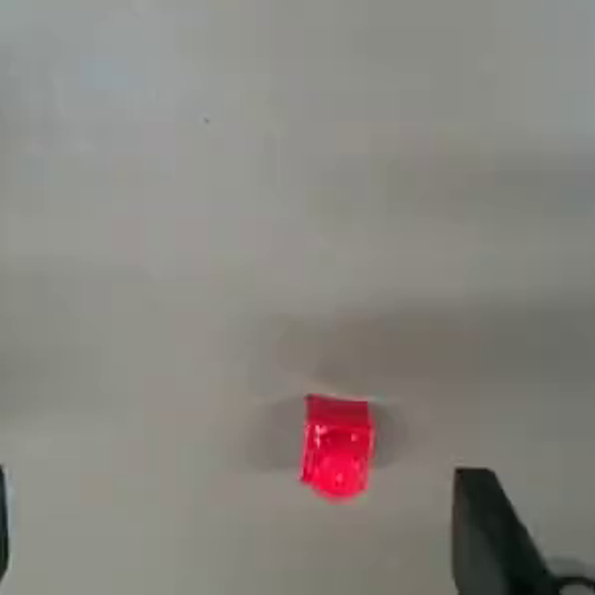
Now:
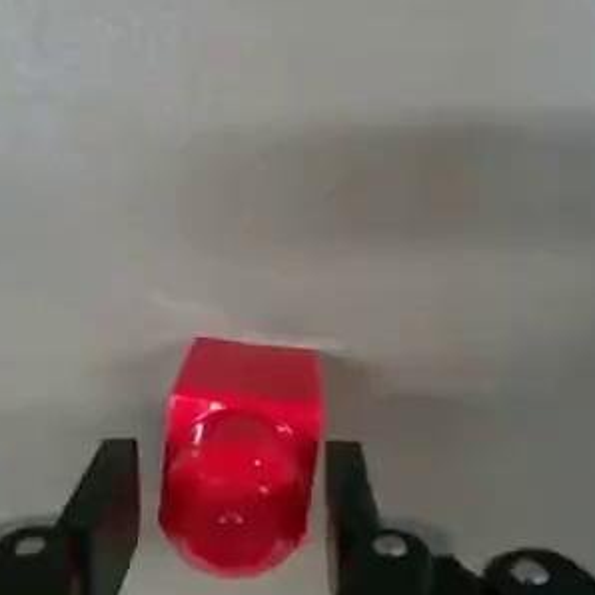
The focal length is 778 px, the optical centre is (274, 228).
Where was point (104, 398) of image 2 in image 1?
[265, 429]
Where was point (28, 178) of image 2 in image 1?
[234, 326]
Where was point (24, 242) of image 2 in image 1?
[231, 355]
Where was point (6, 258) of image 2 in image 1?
[222, 363]
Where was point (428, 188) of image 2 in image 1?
[419, 333]
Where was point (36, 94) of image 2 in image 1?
[239, 289]
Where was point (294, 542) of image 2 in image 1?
[361, 490]
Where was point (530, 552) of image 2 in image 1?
on the gripper
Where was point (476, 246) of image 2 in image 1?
[442, 360]
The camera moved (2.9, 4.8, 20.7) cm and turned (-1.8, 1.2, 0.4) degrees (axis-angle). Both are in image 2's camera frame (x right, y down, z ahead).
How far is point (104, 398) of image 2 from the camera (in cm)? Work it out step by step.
Match in image 1: (265, 429)
Lens distortion: small
Corrected for the turn = (265, 429) rotated by (1.8, -1.2, -0.4) degrees = (250, 403)
Parallax in x = 250 - 104 = 146 px
Pixels from centre = 250 - 274 = -24 px
Depth = (focal length * move right - pixels from centre * move ahead) / parallax = (778 * 2.9 - (-24) * 20.7) / 146 = (2256.2 - (-496.8)) / 146 = 2753 / 146 = 18.9 cm
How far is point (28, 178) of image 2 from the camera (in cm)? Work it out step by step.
Match in image 1: (234, 326)
Lens distortion: small
Corrected for the turn = (234, 326) rotated by (1.8, -1.2, -0.4) degrees = (218, 302)
Parallax in x = 218 - 28 = 190 px
Pixels from centre = 218 - 274 = -56 px
Depth = (focal length * move right - pixels from centre * move ahead) / parallax = (778 * 2.9 - (-56) * 20.7) / 190 = (2256.2 - (-1159.2)) / 190 = 3415.4 / 190 = 18.0 cm
